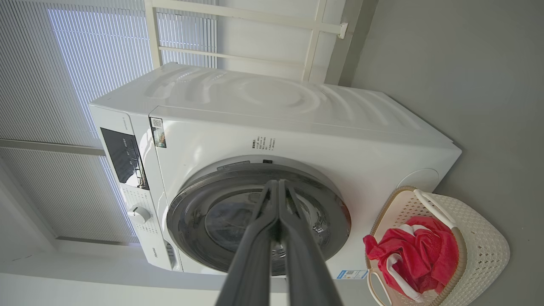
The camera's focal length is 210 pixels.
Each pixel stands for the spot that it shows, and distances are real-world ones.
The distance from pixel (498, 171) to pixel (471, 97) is 17.1 cm.
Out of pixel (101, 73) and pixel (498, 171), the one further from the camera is pixel (101, 73).
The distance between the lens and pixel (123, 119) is 42.1 cm.
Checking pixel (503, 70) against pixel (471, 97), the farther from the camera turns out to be pixel (471, 97).
